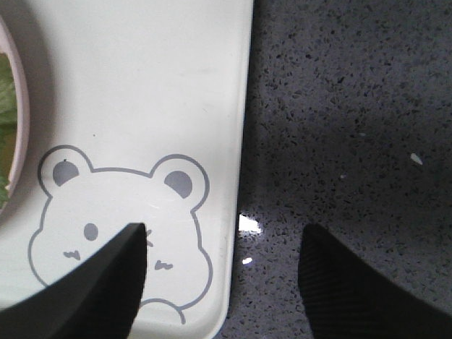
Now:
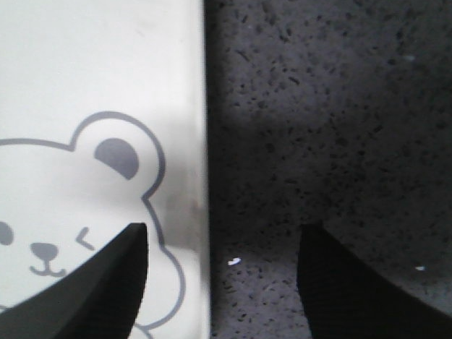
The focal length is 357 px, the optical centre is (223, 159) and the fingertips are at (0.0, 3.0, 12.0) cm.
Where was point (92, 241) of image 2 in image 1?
[152, 240]
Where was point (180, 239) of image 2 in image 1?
[212, 240]
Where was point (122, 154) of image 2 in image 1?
[182, 181]
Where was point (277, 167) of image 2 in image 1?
[280, 196]
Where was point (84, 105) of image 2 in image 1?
[162, 149]
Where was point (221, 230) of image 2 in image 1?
[240, 238]
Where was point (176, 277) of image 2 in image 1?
[206, 269]
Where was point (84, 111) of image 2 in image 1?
[162, 153]
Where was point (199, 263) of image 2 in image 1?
[224, 259]
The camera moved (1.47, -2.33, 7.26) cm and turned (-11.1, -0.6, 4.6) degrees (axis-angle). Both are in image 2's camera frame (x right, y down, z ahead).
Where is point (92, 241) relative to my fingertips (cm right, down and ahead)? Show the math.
In image 1: (152, 240)
Lens distortion: small
With the camera's turn undone = (152, 240) rotated by (11.1, 0.6, -4.6) degrees = (161, 175)
Parallax in x = 161 - 92 = 69 px
Pixels from centre = 161 - 223 = -62 px
Depth = (focal length × move right - pixels from centre × move ahead) / parallax = (357 × 1.47 - (-62) × 7.26) / 69 = (524.79 - (-450.12)) / 69 = 974.91 / 69 = 14.1 cm
Right of the camera = (x - centre x) × depth / focal length = (92 - 223) × 14.1 / 357 = -5.2 cm
Down from the camera = (y - centre y) × depth / focal length = (241 - 159) × 14.1 / 357 = 3.2 cm
From the fingertips = (right, down, depth) - fingertips = (-5.2, 3.2, 14.1) - (0.0, 3.0, 12.0) = (-5.2, 0.2, 2.1) cm
Between the fingers? no
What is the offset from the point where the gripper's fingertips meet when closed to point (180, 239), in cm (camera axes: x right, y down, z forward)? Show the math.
In image 1: (212, 240)
Lens distortion: small
With the camera's turn undone = (212, 240) rotated by (11.1, 0.6, -4.6) degrees = (220, 170)
Parallax in y = 170 - 239 = -69 px
Pixels from centre = 170 - 159 = 11 px
Depth = (focal length × move down - pixels from centre × move ahead) / parallax = (357 × (-2.33) - 11 × 7.26) / (-69) = (-831.81 - 79.86) / (-69) = -911.67 / (-69) = 13.2 cm
Right of the camera = (x - centre x) × depth / focal length = (180 - 223) × 13.2 / 357 = -1.6 cm
Down from the camera = (y - centre y) × depth / focal length = (239 - 159) × 13.2 / 357 = 3.0 cm
From the fingertips = (right, down, depth) - fingertips = (-1.6, 3.0, 13.2) - (0.0, 3.0, 12.0) = (-1.6, 0.0, 1.2) cm
Between the fingers? maybe
